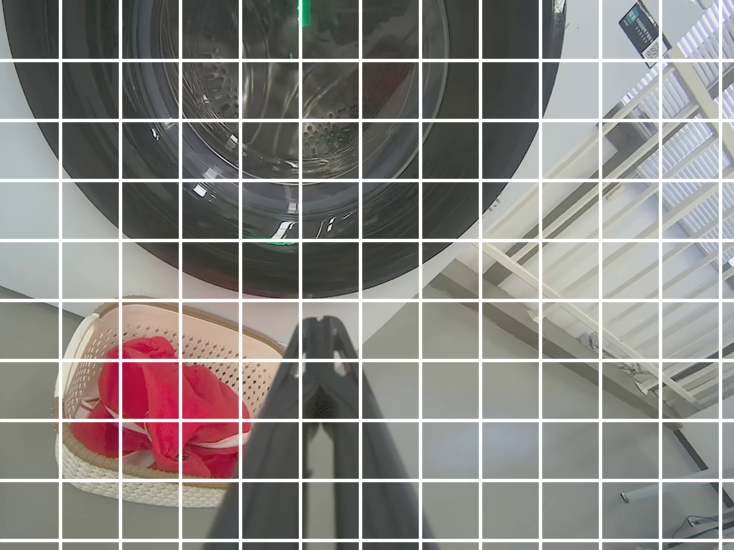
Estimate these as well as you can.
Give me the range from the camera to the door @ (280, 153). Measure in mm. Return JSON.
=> {"answer_mm": 469}
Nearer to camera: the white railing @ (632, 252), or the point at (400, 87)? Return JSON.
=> {"answer": "point at (400, 87)"}
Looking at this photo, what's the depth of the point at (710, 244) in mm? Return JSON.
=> {"answer_mm": 1731}
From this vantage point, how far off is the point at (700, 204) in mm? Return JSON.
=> {"answer_mm": 1605}
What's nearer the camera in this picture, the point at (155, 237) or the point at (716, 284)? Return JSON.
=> {"answer": "point at (155, 237)"}
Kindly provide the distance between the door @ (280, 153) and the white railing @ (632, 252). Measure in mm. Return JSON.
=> {"answer_mm": 1775}
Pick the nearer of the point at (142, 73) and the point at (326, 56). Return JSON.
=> {"answer": "point at (142, 73)"}
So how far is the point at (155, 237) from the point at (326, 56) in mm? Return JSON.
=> {"answer_mm": 286}
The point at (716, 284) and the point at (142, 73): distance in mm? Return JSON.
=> {"answer_mm": 2422}
